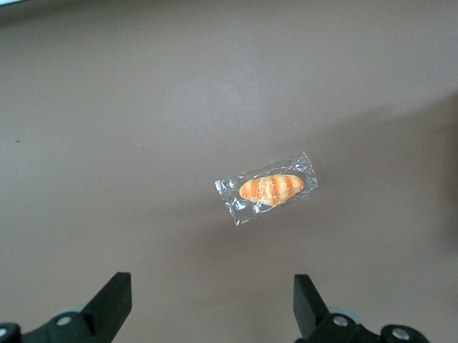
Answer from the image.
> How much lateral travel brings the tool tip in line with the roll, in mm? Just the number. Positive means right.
99
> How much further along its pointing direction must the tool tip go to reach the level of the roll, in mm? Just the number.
414
